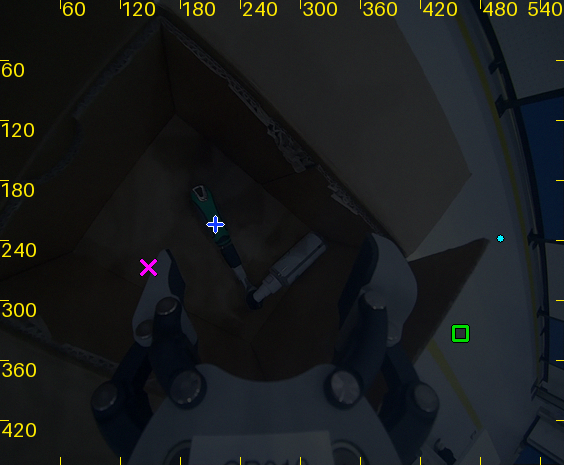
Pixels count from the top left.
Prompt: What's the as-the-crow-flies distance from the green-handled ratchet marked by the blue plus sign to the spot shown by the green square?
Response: 239.6 centimetres

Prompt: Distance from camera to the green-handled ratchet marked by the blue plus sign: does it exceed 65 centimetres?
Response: nope

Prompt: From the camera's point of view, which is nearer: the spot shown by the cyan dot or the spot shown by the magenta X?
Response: the spot shown by the magenta X

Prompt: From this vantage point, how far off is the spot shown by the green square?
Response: 174.1 centimetres

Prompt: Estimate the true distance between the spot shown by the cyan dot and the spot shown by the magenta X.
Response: 262.5 centimetres

